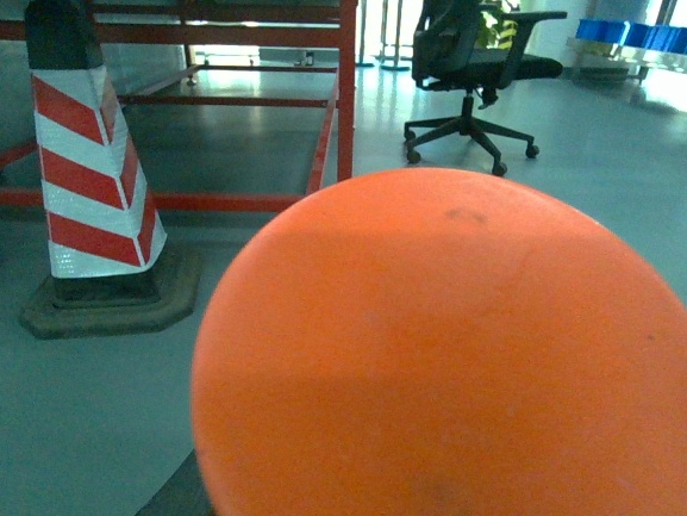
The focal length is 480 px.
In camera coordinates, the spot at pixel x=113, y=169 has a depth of 97.7 cm.
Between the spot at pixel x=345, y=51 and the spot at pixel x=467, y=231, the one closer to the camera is the spot at pixel x=467, y=231.
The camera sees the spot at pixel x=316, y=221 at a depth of 8.2 cm.
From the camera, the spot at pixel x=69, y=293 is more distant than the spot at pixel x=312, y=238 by 97.3 cm.
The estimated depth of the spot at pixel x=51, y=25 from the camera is 88.0 cm.
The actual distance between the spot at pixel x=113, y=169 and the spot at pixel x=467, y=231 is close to 103.6 cm.
